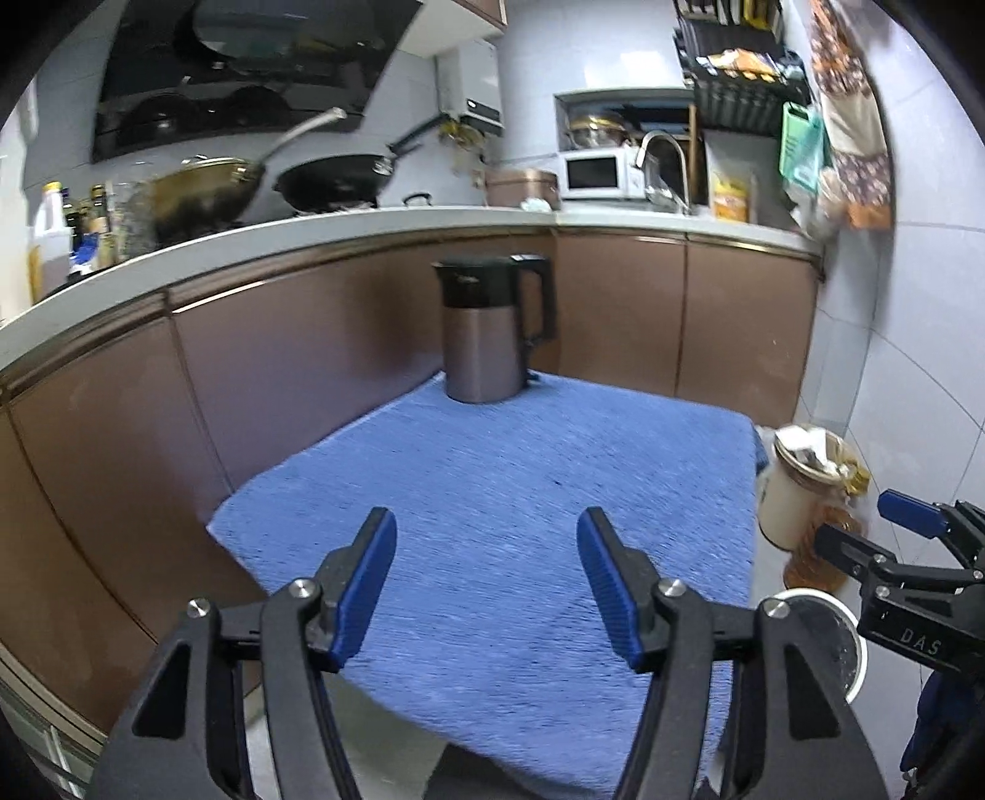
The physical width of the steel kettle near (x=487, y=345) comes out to 19.2 cm.
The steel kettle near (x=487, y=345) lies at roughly 60.6 cm from the camera.
